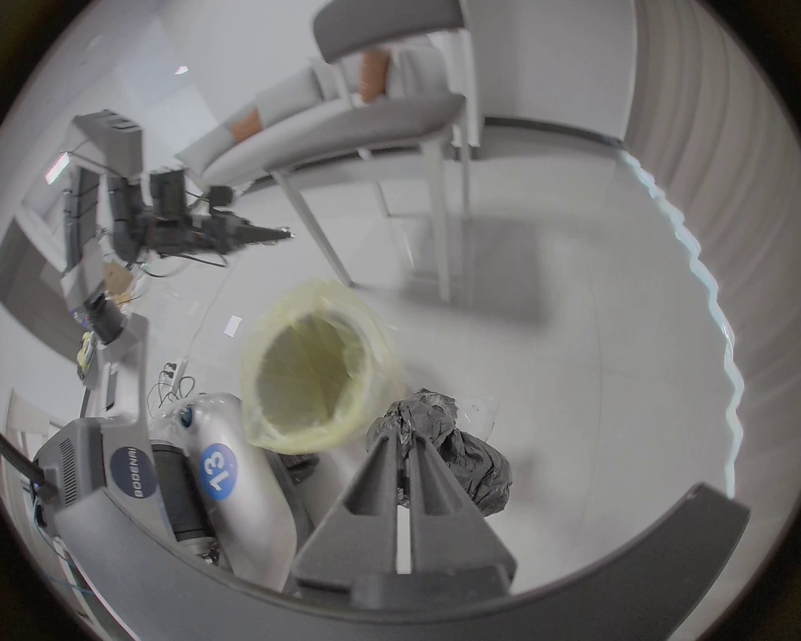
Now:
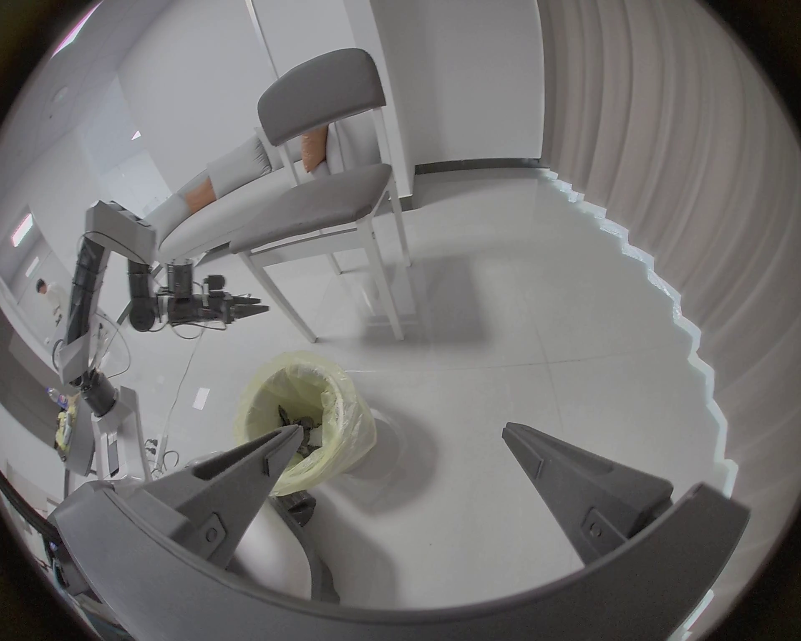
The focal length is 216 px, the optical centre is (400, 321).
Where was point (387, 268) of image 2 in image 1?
[447, 216]
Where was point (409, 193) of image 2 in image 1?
[477, 143]
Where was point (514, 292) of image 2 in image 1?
[581, 277]
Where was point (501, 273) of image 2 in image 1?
[570, 252]
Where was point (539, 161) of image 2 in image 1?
[621, 143]
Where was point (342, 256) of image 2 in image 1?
[393, 196]
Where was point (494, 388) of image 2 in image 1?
[539, 380]
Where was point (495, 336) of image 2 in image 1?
[552, 322]
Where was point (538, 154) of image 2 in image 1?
[621, 135]
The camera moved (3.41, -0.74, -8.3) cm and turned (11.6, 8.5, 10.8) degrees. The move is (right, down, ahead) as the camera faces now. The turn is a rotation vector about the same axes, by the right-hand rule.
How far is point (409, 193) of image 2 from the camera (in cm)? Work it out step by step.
Same point in image 1: (477, 143)
Lens distortion: too large to triangulate
Depth ≈ 118.4 cm
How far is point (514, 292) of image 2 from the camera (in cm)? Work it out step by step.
Same point in image 1: (581, 277)
Lens distortion: too large to triangulate
Depth ≈ 71.6 cm
